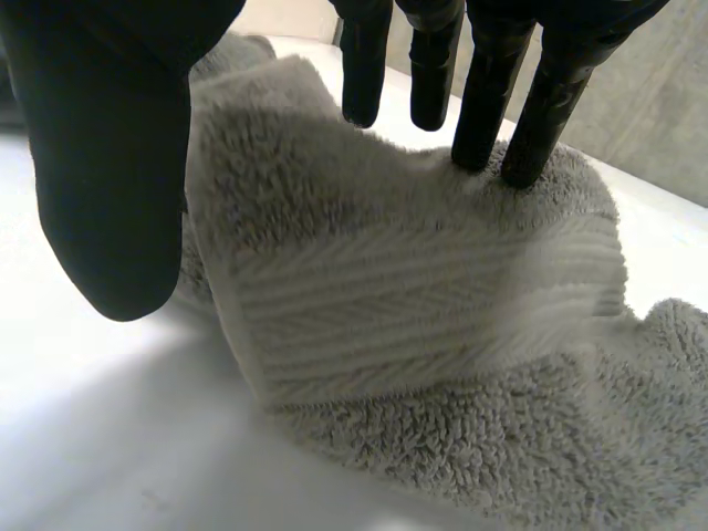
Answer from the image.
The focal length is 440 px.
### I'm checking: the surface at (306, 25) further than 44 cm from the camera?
Yes.

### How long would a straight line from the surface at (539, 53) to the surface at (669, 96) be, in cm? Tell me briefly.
Straight line: 19.2 cm.

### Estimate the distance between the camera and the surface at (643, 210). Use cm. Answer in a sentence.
The camera is 50.1 cm from the surface at (643, 210).

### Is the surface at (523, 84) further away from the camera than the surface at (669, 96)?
Yes.

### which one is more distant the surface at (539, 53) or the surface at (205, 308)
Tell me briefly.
The surface at (539, 53).

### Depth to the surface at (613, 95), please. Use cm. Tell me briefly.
Roughly 62.7 cm from the viewpoint.

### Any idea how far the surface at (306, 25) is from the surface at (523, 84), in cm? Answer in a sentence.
That's roughly 41.1 cm.

